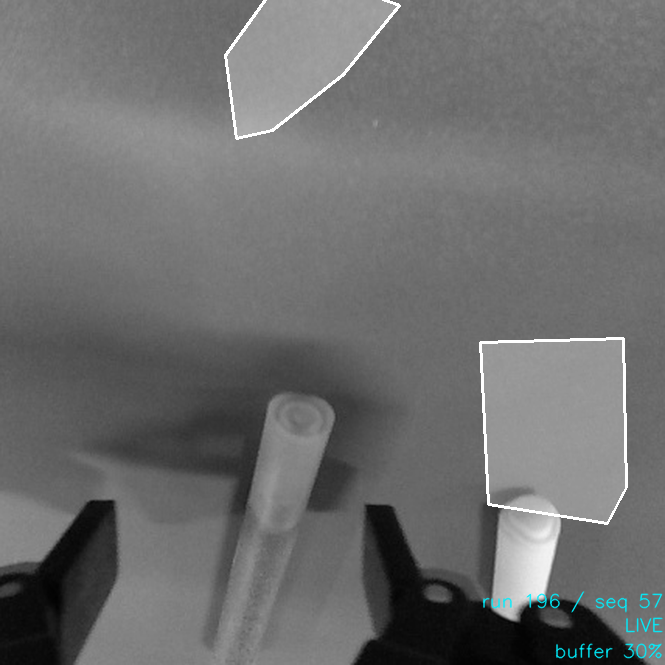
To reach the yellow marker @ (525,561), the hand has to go right.
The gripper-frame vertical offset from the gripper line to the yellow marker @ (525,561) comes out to 0.3 centimetres down.
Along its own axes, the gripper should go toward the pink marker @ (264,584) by 0.7 centimetres to the right and 1.1 centimetres down.
